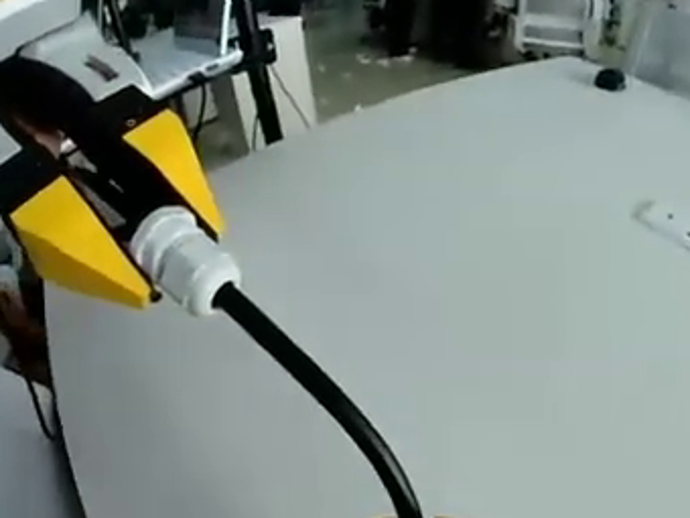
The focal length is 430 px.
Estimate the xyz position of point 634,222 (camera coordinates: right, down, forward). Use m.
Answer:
(0.296, -0.047, 0.373)

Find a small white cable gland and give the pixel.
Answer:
(187, 256)

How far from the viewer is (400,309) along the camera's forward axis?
32.7 centimetres

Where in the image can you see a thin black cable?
(325,401)

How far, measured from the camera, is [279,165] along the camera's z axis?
1.787ft

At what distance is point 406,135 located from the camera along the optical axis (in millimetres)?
567

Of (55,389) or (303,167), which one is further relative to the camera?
(303,167)

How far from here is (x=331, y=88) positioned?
296.5 centimetres

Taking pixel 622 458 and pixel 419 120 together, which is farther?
pixel 419 120

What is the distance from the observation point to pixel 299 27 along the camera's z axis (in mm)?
1776

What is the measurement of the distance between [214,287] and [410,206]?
1.157ft

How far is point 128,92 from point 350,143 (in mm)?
453

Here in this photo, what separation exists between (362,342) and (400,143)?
1.076ft

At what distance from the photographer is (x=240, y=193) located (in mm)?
504

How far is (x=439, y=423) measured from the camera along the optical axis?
248 mm

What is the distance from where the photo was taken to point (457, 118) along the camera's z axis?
599 mm

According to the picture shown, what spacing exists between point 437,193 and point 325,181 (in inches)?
5.15

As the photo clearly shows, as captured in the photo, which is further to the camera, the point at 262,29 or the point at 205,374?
the point at 262,29

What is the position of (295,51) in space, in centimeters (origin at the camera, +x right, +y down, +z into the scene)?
(-25.6, -97.7, 185.7)
